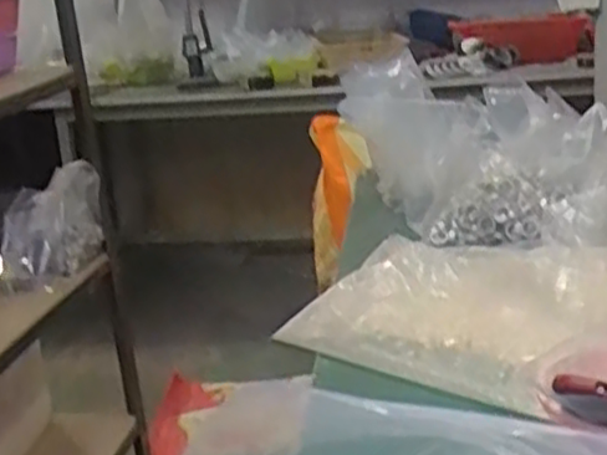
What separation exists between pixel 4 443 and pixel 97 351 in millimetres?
841

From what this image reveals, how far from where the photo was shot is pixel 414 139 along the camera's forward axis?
1.292 m

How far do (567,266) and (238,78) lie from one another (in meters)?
1.451

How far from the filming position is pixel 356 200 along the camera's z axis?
1381 millimetres

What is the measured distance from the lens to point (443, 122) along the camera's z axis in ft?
4.277

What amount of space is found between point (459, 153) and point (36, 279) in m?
0.720

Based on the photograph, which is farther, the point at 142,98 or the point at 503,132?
the point at 142,98

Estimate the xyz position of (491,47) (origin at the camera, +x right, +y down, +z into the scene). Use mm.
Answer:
(539, -514, 2380)

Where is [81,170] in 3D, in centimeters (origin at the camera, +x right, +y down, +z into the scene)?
(-37.7, -9.6, 144.7)

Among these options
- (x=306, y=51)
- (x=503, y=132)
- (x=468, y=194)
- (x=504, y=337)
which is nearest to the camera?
(x=504, y=337)

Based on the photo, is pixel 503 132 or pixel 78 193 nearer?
pixel 503 132

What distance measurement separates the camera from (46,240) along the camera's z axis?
1.418 metres

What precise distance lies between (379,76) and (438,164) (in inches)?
6.67

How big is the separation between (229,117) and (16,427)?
999 mm

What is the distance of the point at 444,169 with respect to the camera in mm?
1248

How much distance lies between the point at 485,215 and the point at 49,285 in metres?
0.758

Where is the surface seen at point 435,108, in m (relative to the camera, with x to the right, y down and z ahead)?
(0.217, -0.195, 1.370)

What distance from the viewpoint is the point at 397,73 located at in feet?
4.301

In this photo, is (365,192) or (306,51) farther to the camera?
(306,51)

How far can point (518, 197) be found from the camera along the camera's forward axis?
1112mm

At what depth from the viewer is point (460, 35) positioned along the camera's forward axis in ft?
7.728

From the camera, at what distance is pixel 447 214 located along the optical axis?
115.4cm

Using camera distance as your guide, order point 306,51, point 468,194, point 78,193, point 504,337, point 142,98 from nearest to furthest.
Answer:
point 504,337
point 468,194
point 78,193
point 142,98
point 306,51
